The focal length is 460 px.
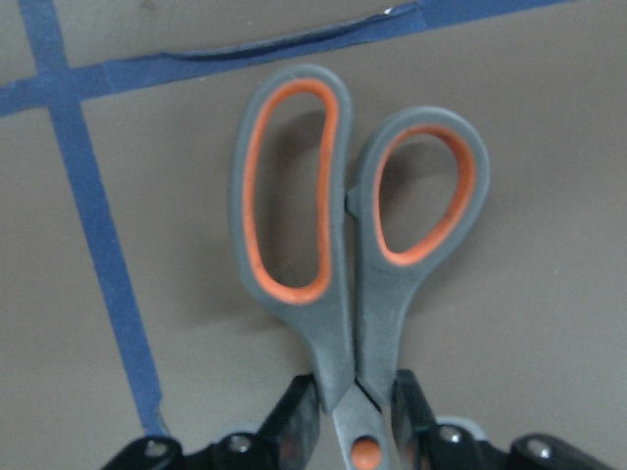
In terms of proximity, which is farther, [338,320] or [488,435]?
[488,435]

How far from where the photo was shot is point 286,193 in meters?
0.15

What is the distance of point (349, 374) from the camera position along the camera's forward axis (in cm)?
14.3

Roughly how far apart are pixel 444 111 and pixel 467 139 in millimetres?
12

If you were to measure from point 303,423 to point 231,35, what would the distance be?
0.401 ft

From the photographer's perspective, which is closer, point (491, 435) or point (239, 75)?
point (239, 75)

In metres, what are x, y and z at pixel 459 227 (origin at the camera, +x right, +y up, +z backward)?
(0.049, 0.003, -0.153)

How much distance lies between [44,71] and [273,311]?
10.4 cm

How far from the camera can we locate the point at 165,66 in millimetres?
145

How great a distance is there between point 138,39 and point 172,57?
0.038ft

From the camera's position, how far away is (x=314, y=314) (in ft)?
0.45

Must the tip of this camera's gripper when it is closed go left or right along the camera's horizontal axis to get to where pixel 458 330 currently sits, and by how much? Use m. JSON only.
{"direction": "right", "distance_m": 0.041}

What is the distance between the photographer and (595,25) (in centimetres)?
15.9

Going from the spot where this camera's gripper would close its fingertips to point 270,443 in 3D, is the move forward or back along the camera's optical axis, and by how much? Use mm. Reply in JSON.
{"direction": "back", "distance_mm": 50}

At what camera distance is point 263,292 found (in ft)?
0.45

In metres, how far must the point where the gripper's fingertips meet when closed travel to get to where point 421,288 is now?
0.05

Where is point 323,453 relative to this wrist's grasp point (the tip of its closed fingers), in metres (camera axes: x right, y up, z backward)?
(-0.009, -0.023, -0.007)

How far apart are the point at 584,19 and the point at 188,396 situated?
19.2 cm

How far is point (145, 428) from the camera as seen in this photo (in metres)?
0.16

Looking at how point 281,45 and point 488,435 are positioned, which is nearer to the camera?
point 281,45

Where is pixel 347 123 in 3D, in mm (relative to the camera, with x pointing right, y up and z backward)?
(10, 35, -140)

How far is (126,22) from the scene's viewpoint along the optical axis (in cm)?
14.2

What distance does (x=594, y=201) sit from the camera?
0.17 meters

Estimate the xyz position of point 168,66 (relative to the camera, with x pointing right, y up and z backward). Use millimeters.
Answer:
(-47, 55, -145)

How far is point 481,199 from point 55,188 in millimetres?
140
